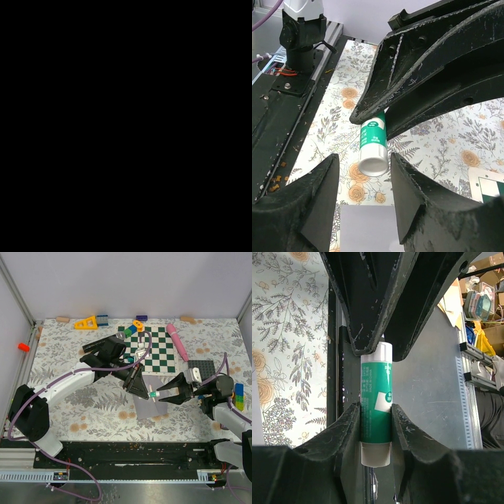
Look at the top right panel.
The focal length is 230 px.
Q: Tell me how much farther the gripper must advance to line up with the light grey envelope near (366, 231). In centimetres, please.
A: 1.7 cm
